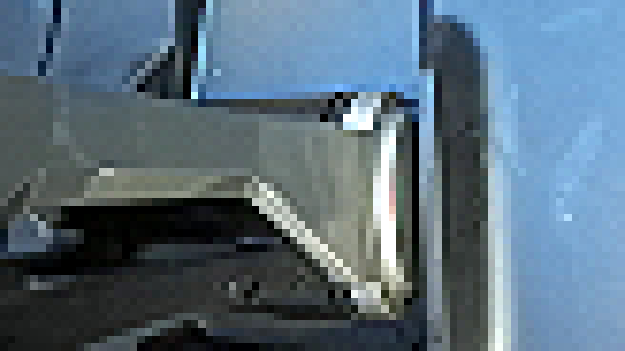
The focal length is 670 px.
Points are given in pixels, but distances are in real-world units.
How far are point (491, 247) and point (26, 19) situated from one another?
38.9cm

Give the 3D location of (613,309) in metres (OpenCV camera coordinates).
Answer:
(0.166, 0.073, 0.373)

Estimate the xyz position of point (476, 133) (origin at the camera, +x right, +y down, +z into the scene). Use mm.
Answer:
(101, -26, 407)

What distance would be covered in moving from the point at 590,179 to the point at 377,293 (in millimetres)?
139

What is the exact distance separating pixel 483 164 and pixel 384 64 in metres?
0.09

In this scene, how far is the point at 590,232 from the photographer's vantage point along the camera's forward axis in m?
0.38

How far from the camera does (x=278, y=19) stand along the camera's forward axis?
46.9 centimetres

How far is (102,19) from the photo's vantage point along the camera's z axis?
1.609ft

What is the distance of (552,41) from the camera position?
0.40 meters

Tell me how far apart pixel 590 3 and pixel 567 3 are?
0.01m

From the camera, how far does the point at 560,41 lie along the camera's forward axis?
1.298 ft

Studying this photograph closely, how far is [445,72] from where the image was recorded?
16.38 inches

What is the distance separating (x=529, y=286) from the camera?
1.275 feet

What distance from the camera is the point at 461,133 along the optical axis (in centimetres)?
41.0

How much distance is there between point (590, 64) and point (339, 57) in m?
0.16

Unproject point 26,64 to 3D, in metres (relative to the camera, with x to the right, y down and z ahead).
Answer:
(-0.223, -0.087, 0.516)

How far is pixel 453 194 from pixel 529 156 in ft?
0.17

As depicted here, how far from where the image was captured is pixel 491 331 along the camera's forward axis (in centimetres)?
39.2
